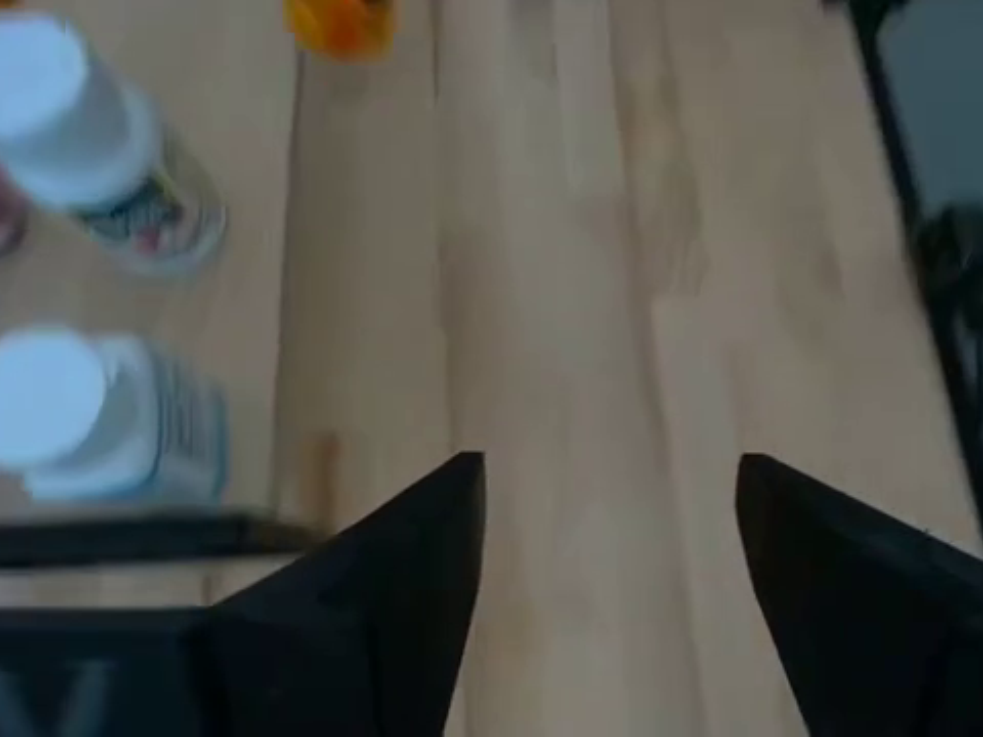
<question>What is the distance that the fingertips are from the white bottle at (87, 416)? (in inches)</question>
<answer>6.1 inches, roughly.</answer>
